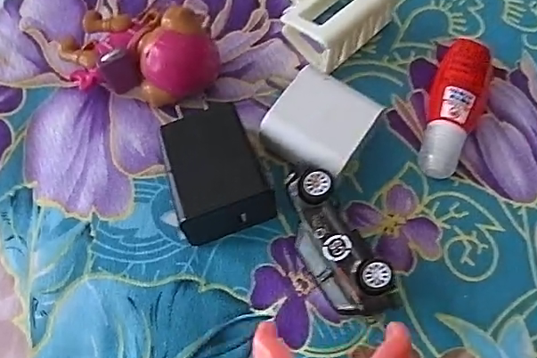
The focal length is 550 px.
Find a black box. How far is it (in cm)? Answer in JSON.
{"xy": [215, 174], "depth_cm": 22.2}
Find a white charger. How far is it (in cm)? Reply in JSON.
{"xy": [319, 125], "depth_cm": 23.3}
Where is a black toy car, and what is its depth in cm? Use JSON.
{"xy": [344, 245], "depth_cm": 21.4}
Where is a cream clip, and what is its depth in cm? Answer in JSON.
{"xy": [339, 13], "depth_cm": 24.2}
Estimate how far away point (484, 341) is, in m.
0.237
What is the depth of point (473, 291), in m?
0.242
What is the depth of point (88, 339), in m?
0.228
